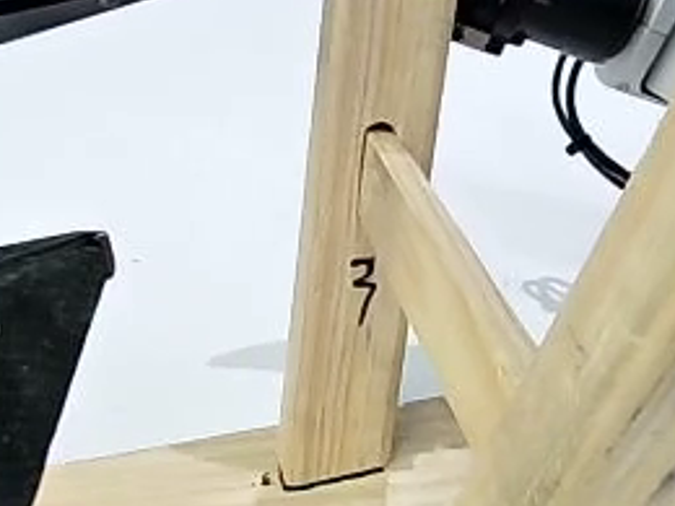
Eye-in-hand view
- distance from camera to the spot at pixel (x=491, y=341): 0.163 m.
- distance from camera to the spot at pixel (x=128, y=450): 0.319 m.
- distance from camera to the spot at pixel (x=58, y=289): 0.096 m.
